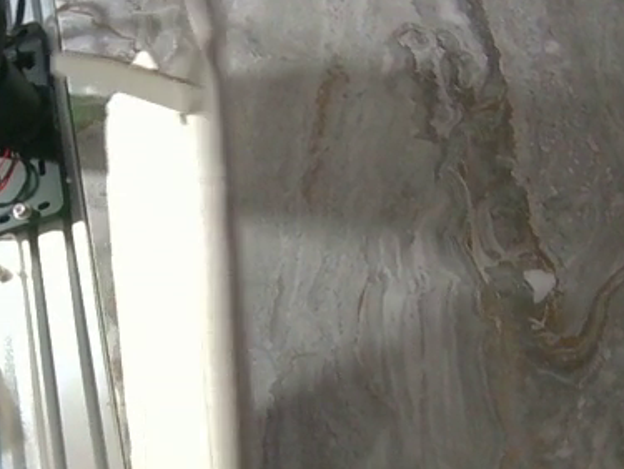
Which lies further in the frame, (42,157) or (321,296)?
(42,157)

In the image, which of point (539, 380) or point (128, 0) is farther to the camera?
point (128, 0)

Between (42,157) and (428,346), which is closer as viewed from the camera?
(428,346)

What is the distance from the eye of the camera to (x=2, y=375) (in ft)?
1.486

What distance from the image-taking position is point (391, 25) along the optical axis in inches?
20.54

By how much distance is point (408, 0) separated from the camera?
52.9 cm

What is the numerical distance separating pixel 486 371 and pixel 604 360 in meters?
0.068

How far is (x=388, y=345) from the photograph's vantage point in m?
0.421

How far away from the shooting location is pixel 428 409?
15.80 inches

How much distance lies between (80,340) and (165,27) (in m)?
0.275

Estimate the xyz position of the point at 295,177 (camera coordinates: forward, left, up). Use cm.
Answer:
(48.2, 1.3, 4.1)

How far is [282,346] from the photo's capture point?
431mm

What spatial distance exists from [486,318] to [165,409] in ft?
0.683

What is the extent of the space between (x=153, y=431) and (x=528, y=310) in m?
0.245

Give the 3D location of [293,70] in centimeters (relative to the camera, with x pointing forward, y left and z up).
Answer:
(52.0, 1.5, 12.6)

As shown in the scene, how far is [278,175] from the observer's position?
484mm

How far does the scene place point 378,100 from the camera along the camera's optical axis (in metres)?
0.497
